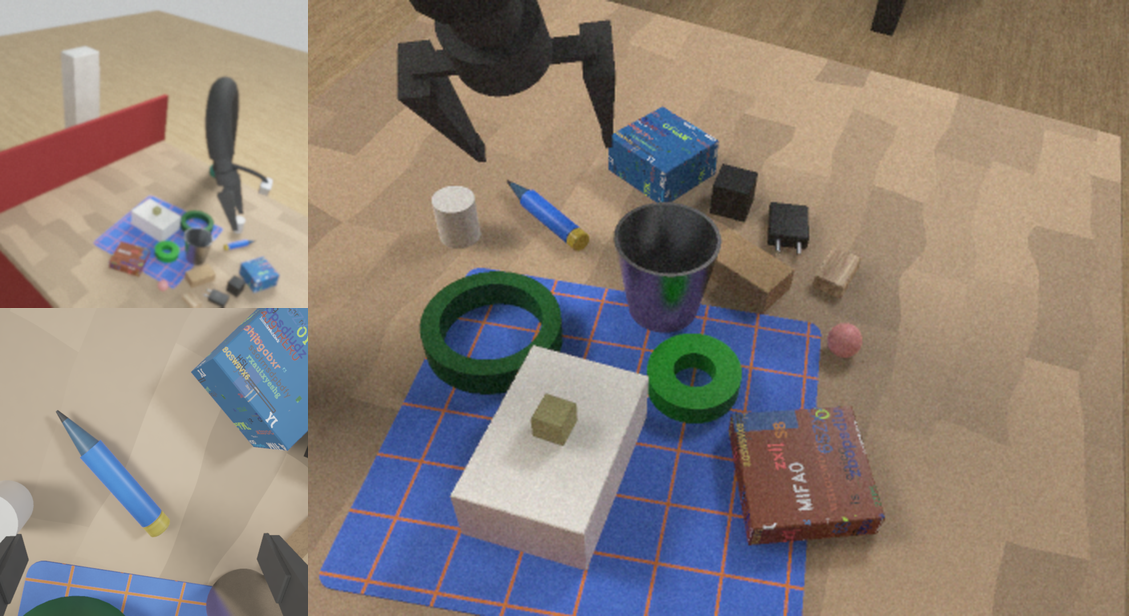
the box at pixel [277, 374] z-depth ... 0.179 meters
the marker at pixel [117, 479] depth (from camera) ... 0.190 meters
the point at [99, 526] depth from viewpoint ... 0.209 meters
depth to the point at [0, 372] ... 0.185 meters
